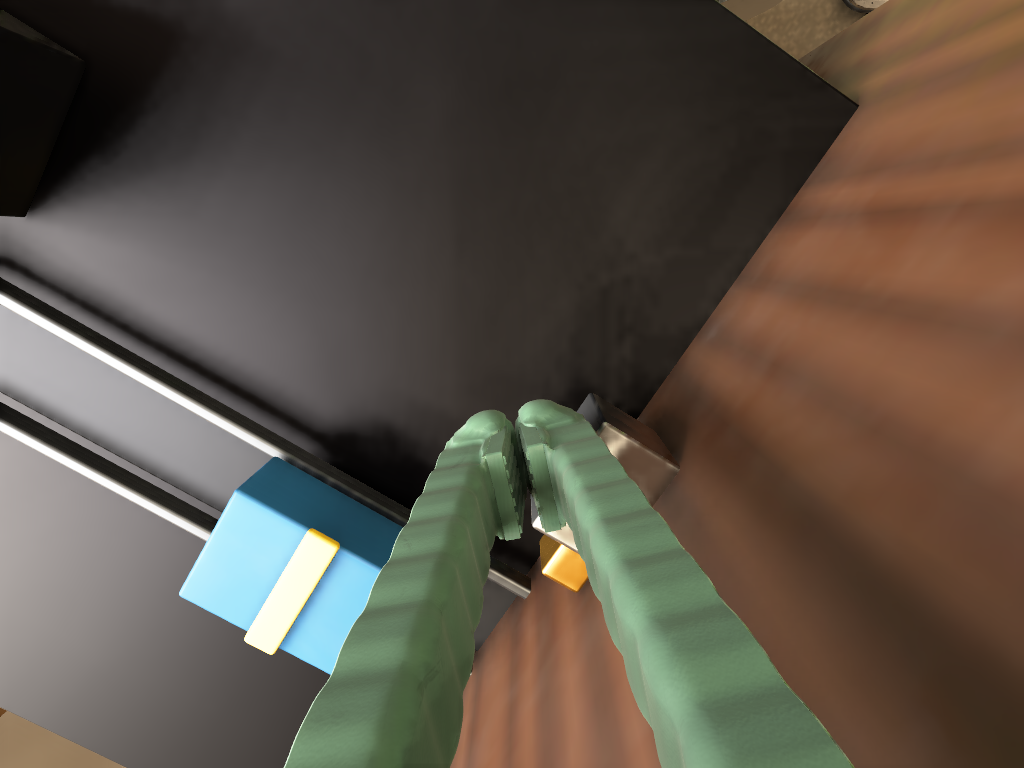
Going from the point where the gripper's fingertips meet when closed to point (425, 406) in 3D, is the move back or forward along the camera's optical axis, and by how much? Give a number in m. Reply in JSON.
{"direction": "forward", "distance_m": 0.085}

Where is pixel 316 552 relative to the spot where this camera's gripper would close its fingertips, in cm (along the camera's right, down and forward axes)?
(-9.1, 4.6, 2.8)

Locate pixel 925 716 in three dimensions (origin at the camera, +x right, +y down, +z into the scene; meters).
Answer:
(0.073, 0.059, 0.103)

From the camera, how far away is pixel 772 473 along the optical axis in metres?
0.181

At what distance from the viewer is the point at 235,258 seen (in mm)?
300

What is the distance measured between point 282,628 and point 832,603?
9.23 inches

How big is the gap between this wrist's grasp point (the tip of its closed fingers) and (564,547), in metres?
0.052

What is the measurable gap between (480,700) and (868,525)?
0.229 m

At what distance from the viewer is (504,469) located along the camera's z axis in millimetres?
195

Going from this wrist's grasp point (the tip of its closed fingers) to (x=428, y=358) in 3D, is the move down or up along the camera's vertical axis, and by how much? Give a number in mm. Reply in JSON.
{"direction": "up", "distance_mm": 43}

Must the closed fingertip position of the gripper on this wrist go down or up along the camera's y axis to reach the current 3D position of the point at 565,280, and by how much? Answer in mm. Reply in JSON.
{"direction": "up", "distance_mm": 83}

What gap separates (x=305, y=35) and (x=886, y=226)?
0.263 m

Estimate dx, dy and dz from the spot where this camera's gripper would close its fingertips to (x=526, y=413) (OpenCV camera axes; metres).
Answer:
(0.002, -0.018, -0.012)

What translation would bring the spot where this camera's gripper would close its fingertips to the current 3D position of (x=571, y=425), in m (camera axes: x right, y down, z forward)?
(0.018, -0.014, -0.021)

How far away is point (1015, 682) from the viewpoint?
0.093 metres

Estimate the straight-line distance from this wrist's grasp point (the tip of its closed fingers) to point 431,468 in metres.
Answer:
0.107

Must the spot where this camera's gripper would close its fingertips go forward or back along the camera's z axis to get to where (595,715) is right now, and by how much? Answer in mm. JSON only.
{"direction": "back", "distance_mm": 36}

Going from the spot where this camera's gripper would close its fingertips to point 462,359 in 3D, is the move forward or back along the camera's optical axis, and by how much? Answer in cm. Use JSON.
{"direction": "forward", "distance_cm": 7.9}

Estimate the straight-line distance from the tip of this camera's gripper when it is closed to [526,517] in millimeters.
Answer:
111

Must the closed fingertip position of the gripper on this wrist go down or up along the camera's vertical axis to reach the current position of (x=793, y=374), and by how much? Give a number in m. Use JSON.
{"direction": "up", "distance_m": 0.033}
